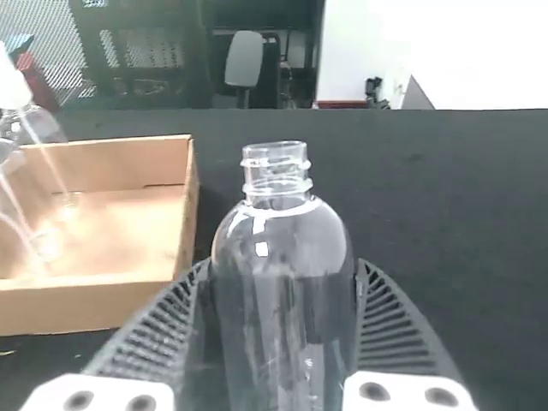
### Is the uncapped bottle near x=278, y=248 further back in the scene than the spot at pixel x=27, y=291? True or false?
False.

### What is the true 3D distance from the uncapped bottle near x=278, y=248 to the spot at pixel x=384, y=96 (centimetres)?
About 162.5 cm.

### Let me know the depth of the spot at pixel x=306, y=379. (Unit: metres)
About 0.110 m.

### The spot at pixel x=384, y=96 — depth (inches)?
About 62.8 in.

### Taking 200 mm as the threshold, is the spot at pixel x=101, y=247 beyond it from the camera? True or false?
True.

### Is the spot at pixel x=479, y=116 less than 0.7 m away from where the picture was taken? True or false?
True.

